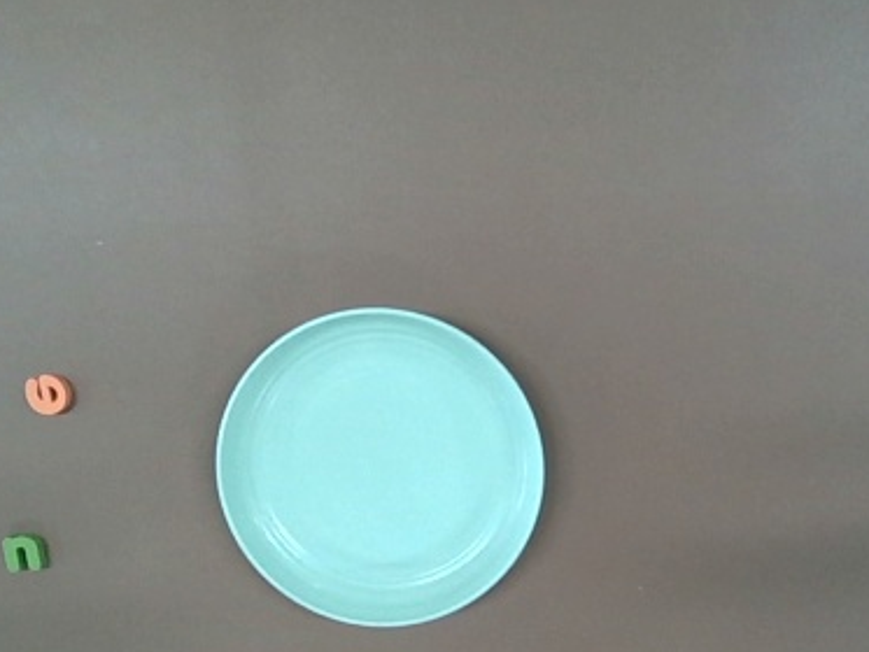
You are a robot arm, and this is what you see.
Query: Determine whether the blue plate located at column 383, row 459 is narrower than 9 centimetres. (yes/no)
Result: no
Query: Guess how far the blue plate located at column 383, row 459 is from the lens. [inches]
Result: Somewhere near 22.1 inches.
